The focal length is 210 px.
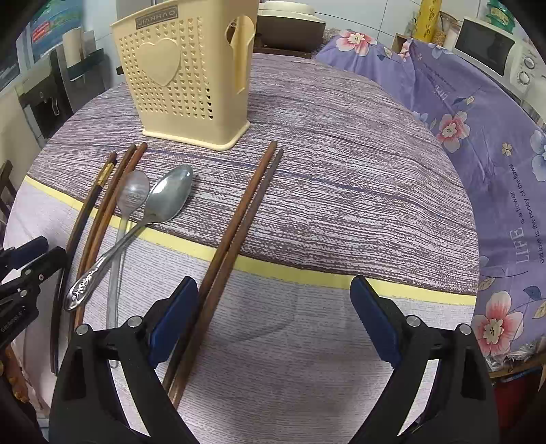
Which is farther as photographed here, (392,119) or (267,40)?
(267,40)

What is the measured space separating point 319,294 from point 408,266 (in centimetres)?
8.0

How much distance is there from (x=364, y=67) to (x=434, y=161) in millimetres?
510

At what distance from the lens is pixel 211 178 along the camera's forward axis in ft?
0.585

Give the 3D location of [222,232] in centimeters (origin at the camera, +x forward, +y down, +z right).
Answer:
(15.1, 0.9, -3.8)

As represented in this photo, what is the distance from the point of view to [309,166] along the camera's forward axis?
0.194 metres

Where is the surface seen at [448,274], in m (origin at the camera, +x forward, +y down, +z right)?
(0.139, 0.051, 0.163)

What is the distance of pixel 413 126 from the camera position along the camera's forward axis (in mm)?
278

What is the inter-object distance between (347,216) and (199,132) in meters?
0.162

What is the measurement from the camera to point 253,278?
133 mm

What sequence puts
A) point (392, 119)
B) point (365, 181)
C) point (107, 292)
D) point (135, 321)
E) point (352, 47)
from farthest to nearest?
point (352, 47)
point (392, 119)
point (365, 181)
point (107, 292)
point (135, 321)

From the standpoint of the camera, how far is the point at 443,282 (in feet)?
0.444

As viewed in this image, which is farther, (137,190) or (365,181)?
(365,181)

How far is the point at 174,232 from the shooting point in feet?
0.482

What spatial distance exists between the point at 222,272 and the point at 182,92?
0.159 meters

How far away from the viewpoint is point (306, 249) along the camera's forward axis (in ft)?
0.482

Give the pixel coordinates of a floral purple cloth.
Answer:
(495, 164)

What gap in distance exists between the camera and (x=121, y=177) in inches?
6.59
